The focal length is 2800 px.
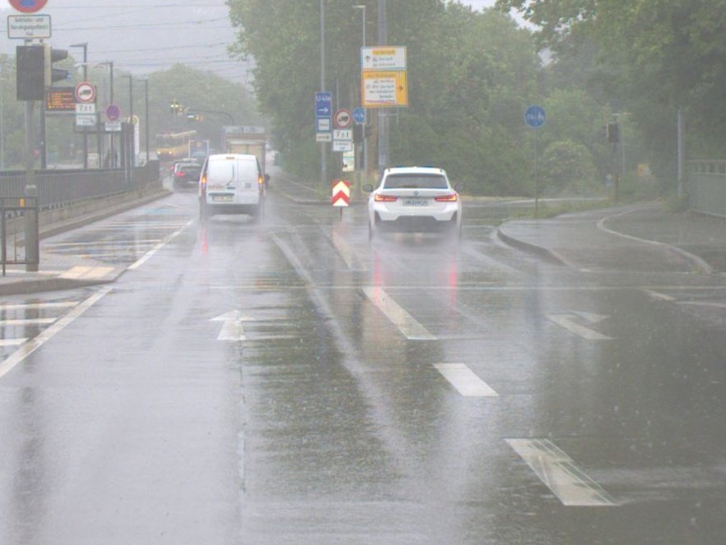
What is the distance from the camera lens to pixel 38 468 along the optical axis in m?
38.0

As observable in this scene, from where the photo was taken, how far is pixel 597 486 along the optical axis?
45.3ft

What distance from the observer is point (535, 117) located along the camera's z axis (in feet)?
245

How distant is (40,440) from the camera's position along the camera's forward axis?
38.1 metres

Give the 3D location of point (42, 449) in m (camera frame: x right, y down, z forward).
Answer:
(-4.36, 2.38, 38.08)

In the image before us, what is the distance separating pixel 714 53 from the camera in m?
65.3

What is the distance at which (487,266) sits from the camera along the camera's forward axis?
53730mm

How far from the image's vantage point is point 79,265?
130 feet

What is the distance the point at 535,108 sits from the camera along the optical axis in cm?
7496

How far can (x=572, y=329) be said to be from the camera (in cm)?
7486
